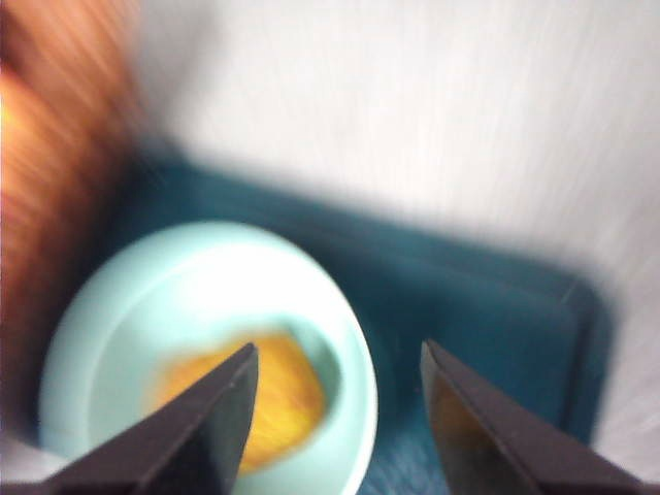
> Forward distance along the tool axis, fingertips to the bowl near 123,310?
9.5 cm
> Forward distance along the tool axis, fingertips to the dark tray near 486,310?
10.1 cm
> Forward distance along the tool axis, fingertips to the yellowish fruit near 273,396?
5.3 cm
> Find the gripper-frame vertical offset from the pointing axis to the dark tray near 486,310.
down by 4.2 cm
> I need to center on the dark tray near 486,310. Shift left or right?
right
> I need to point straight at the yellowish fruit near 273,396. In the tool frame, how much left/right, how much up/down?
left by 2.7 cm / down by 5.5 cm
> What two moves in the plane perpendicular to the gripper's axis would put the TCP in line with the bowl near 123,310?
left by 10.5 cm / down by 3.9 cm
